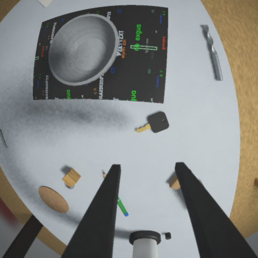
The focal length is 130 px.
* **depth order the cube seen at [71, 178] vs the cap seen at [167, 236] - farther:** The cap
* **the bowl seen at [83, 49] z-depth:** 5.2 inches
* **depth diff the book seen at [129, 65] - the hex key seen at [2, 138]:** -3.7 inches
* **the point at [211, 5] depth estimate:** 25.2 inches
